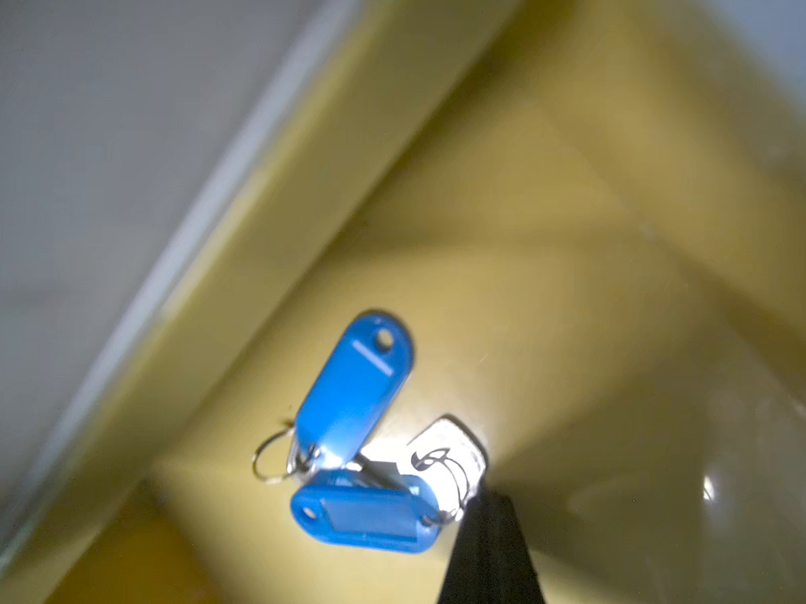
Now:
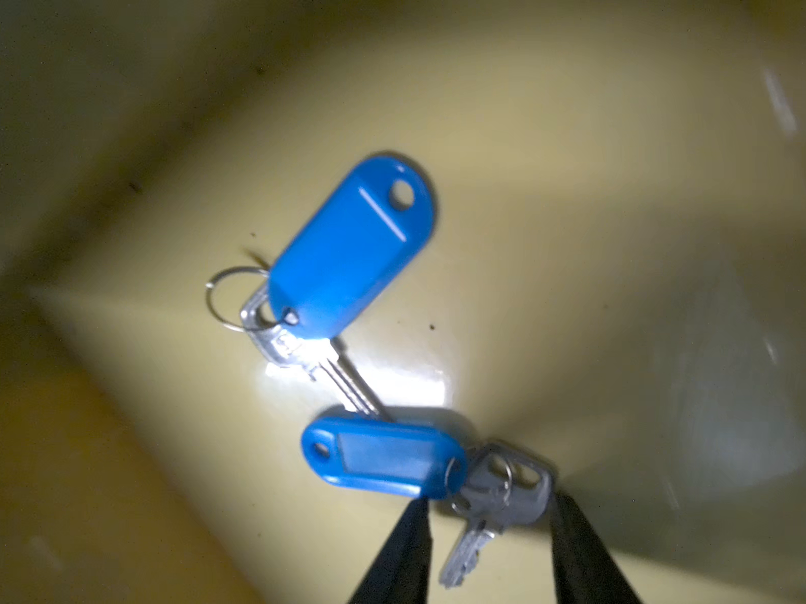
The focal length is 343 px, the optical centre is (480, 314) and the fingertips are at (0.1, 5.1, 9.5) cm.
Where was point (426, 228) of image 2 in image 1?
[407, 361]
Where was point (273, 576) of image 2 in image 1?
out of view
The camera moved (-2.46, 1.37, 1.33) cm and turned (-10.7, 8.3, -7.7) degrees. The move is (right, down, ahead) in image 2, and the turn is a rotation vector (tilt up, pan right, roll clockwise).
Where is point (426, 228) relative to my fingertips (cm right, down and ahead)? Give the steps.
Same point in image 1: (407, 361)
Lens distortion: small
Without the rotation = (407, 361) rotated by (10.7, -8.3, 7.7) degrees = (352, 283)
Disparity in x = 352 - 426 = -74 px
Pixels from centre = 352 - 480 = -128 px
Depth = (focal length * move right - pixels from centre * move ahead) / disparity = (343 * (-2.46) - (-128) * 1.33) / (-74) = (-843.78 - (-170.24)) / (-74) = -673.54 / (-74) = 9.1 cm
Right of the camera ≈ -1.4 cm
Down from the camera ≈ -2.1 cm
Offset = (right, down, depth) - fingertips = (-1.4, -2.1, 9.1) - (0.1, 5.1, 9.5) = (-1.5, -7.2, -0.4) cm
Between the fingers? no
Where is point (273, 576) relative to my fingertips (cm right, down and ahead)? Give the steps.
Same point in image 1: out of view, so can't triangulate
Estimated depth ≈ 12.4 cm
Right of the camera ≈ -7.5 cm
Down from the camera ≈ 8.9 cm
Offset = (right, down, depth) - fingertips = (-7.5, 8.9, 12.4) - (0.1, 5.1, 9.5) = (-7.6, 3.8, 2.9) cm
Between the fingers? no
